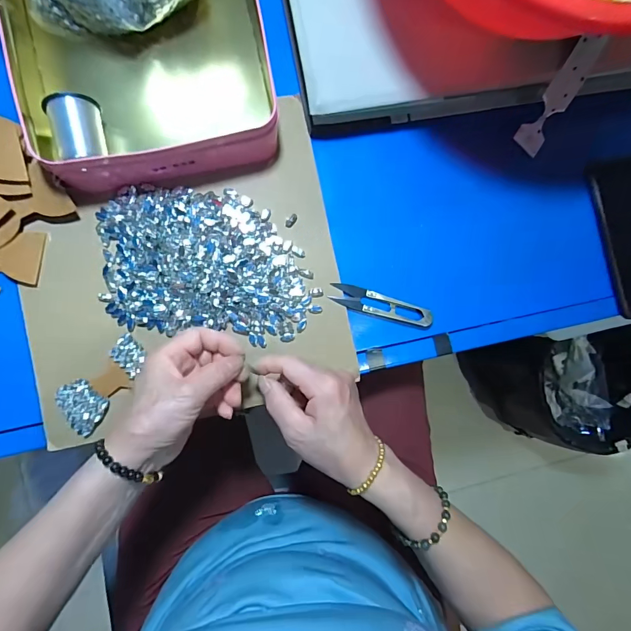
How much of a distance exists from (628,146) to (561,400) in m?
0.599

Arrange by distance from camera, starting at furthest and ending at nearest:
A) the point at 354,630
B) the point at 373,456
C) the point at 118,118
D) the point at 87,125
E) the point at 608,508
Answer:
the point at 608,508 > the point at 118,118 > the point at 87,125 > the point at 373,456 > the point at 354,630

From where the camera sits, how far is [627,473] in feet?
3.515

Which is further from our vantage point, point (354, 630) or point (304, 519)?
point (304, 519)

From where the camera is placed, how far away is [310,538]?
36.4 centimetres

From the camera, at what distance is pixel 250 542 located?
0.363 metres

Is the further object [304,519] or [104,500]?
[304,519]

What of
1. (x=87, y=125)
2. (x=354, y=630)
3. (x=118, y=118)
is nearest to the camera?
(x=354, y=630)

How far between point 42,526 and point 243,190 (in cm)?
30.1

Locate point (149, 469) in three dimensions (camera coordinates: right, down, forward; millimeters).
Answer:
(-118, 110, 267)

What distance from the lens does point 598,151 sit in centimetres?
40.3

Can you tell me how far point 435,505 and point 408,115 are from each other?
361mm

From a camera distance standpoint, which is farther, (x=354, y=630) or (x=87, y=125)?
(x=87, y=125)

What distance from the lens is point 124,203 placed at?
1.136ft

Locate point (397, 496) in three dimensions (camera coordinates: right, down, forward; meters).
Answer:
(0.062, 0.138, 0.286)

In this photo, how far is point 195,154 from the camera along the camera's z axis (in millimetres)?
335

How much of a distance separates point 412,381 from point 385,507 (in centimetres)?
20.4

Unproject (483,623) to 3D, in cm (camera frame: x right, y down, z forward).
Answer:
(12.9, 23.7, 28.7)

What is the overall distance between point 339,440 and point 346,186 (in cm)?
32.2

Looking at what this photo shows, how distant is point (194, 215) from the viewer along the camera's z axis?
13.64 inches

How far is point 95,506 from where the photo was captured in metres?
0.246

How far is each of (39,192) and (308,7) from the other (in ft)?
0.938

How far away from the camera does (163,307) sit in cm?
34.5
